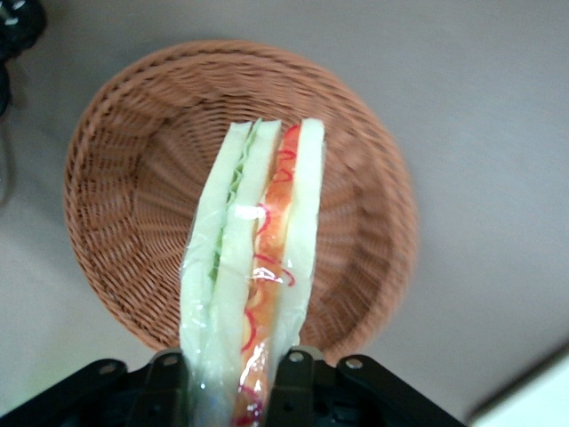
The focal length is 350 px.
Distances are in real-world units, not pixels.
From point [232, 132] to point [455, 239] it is 9.0 inches.
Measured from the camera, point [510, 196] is 11.3 inches away.
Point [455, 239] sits 12.1 inches from the camera.
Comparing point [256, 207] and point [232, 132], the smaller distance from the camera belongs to point [256, 207].
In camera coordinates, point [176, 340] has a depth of 13.0 inches.
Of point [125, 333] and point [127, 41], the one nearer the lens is point [127, 41].
